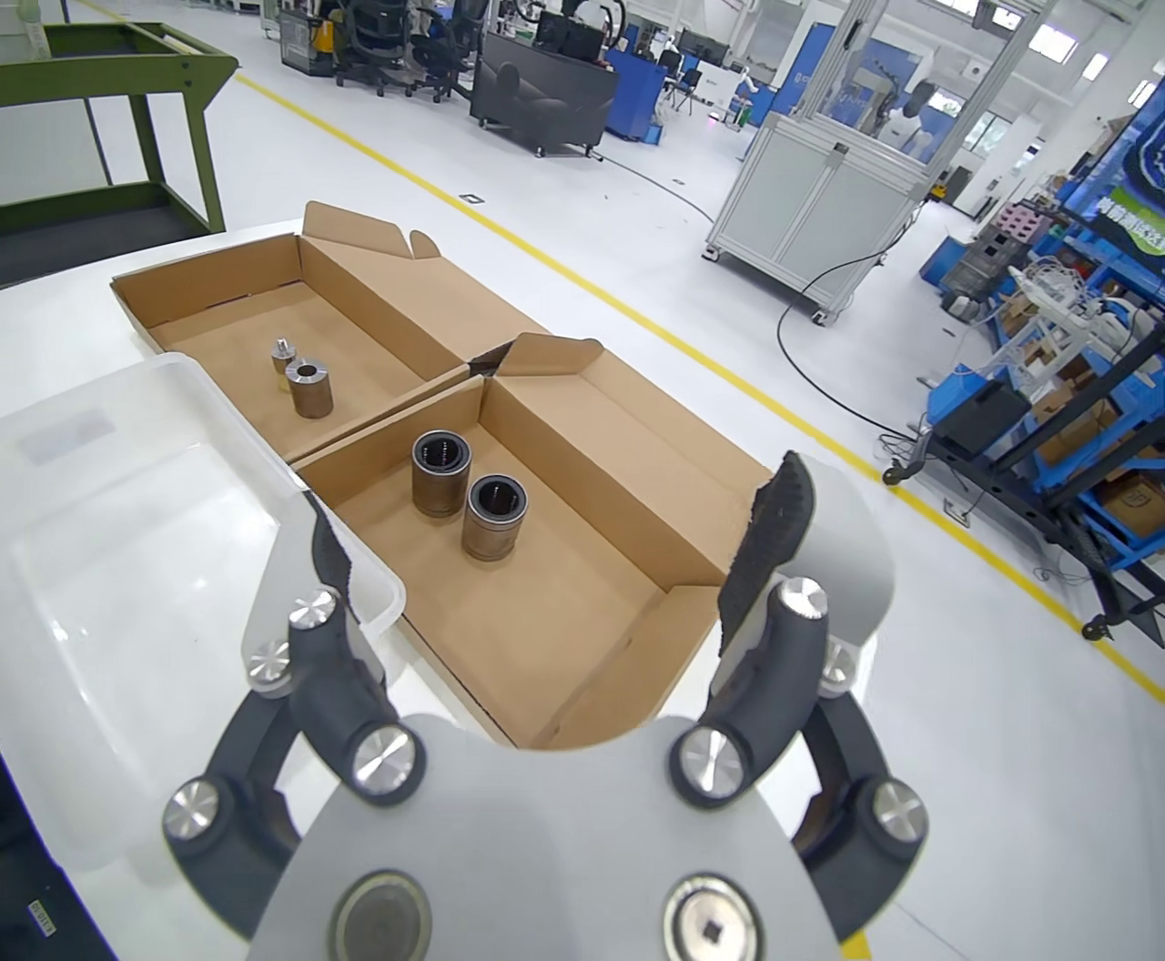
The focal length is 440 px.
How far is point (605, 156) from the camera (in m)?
4.032
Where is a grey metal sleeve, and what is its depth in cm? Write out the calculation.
Location: (311, 390)
Edges: (302, 359), (320, 418)
Apparent size = √((320 − 302)² + (418 − 359)²) = 62 px
Physical size ≈ 6.2 cm
Depth = focal length × physical size / apparent size = 440 × 6.2 / 62 = 44.0 cm
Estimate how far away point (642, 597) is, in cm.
43.2
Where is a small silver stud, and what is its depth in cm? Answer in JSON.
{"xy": [282, 354], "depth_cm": 44.1}
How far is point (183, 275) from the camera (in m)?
0.470
